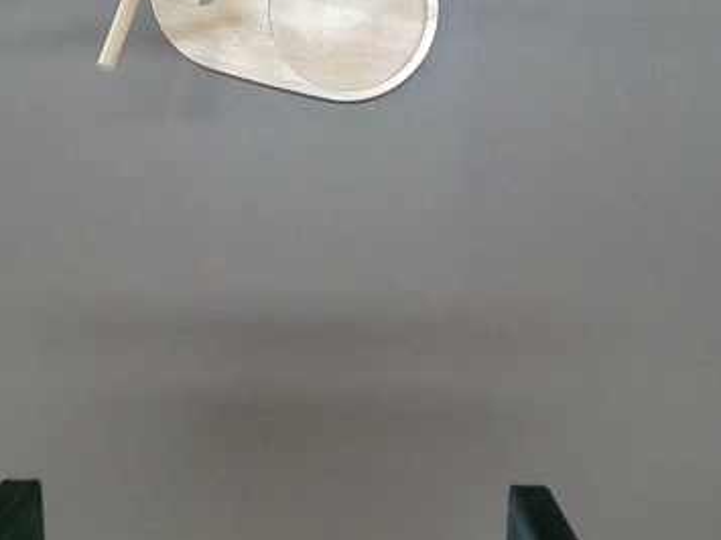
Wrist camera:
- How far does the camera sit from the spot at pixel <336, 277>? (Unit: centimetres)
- The range from the camera to the spot at pixel <336, 277> is 61.8 cm.
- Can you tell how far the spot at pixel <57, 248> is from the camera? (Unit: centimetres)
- From the viewpoint of this photo, the spot at pixel <57, 248> is 61.0 cm away.
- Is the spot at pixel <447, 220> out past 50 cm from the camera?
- Yes
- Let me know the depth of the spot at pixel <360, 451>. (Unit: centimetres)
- From the lens, the spot at pixel <360, 451> is about 64.0 cm away.
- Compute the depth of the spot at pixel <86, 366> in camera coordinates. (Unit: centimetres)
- The range from the camera to the spot at pixel <86, 366> is 62.5 cm.
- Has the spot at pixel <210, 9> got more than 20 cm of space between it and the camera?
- Yes
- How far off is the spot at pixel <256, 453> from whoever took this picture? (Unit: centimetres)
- In camera coordinates, the spot at pixel <256, 453> has a depth of 63.9 cm.
